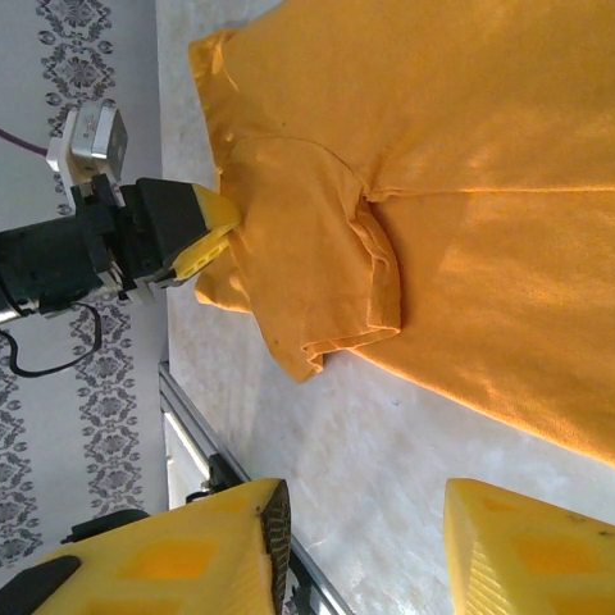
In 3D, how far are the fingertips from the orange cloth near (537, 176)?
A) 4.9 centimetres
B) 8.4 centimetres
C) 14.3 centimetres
C
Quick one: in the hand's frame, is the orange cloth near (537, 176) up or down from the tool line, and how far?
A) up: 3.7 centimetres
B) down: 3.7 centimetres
A
